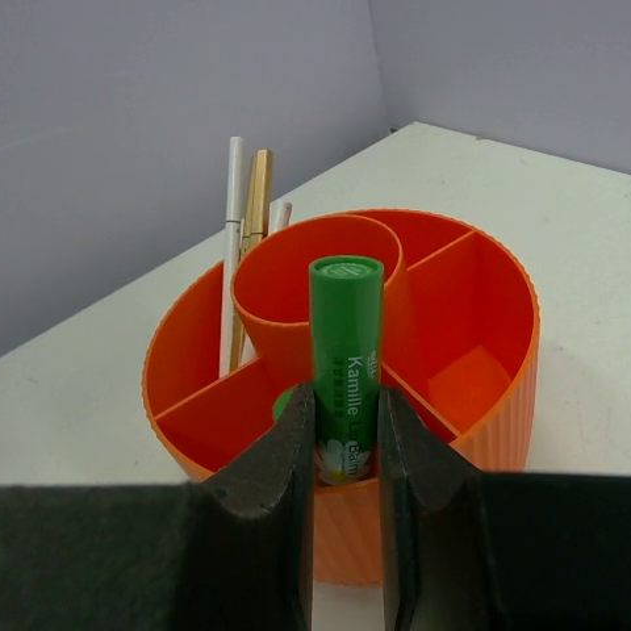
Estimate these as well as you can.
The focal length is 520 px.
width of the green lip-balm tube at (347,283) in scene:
16 millimetres
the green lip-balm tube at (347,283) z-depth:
119 millimetres
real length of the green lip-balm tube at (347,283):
61 millimetres
